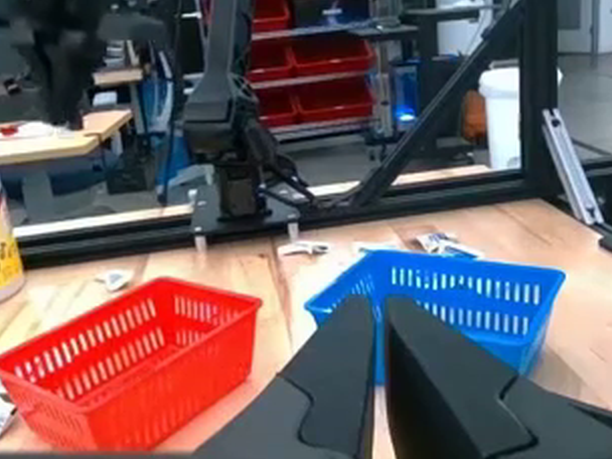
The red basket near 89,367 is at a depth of 18.2 inches.
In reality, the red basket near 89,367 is 6.2 inches wide.
